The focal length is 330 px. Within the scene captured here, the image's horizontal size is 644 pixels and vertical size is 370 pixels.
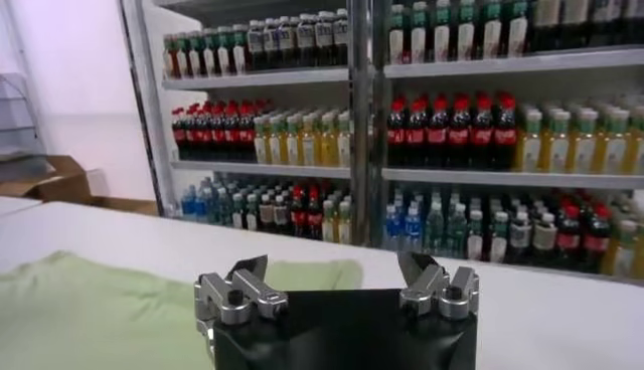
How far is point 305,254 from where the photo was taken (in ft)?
1.703

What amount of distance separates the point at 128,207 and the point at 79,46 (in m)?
1.169

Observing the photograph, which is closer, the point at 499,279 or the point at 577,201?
the point at 499,279

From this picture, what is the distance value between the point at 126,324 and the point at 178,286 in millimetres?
79

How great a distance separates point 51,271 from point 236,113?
3.304 feet

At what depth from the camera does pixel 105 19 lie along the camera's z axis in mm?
2165

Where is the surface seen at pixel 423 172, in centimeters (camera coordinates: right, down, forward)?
(33.7, -5.7, 115.5)

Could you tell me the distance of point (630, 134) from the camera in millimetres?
954

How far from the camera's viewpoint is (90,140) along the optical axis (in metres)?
2.540

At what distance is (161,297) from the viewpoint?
1.423 ft

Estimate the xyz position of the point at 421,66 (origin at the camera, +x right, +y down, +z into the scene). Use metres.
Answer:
(0.311, -0.398, 1.084)

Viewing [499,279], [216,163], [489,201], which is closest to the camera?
[499,279]

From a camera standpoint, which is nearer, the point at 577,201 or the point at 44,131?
the point at 577,201

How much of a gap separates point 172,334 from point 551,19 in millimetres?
1223

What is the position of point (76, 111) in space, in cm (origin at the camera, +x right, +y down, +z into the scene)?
(-187.3, -58.5, 248.7)

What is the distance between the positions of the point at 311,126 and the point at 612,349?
1.099 metres

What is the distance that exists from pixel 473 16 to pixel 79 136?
2817mm

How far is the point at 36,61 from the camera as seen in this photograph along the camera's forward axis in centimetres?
247.1

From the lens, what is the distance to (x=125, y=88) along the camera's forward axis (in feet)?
7.498

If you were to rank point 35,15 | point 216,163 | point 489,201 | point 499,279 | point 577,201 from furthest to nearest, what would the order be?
point 35,15
point 216,163
point 489,201
point 577,201
point 499,279

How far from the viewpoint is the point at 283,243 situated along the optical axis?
559 mm

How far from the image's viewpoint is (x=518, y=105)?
3.945 feet

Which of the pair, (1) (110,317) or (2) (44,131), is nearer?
(1) (110,317)
